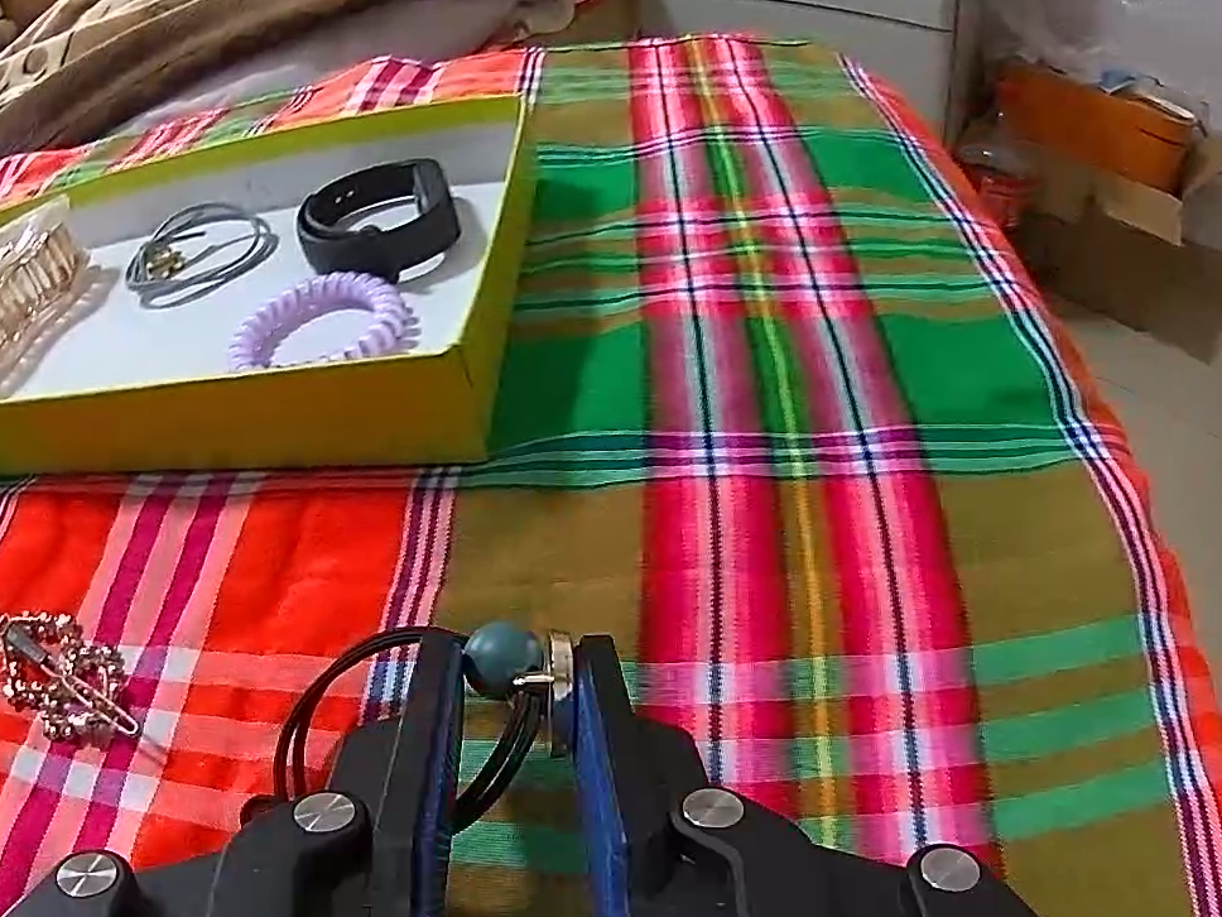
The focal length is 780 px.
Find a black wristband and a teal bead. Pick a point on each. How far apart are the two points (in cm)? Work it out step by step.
Black wristband: pixel (419, 181), depth ≈ 25.2 cm
Teal bead: pixel (503, 648), depth ≈ 12.2 cm
Gap across the image ≈ 13.0 cm
Depth gap = 25.2 − 12.2 = 13.0 cm
Distance = √(gap across the image² + depth gap²) = √(13.0² + 13.0²) = 18.4 cm
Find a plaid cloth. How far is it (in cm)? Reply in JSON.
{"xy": [804, 449], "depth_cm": 17.1}
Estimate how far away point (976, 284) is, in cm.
20.0
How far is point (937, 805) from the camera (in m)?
0.113
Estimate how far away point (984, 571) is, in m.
0.141
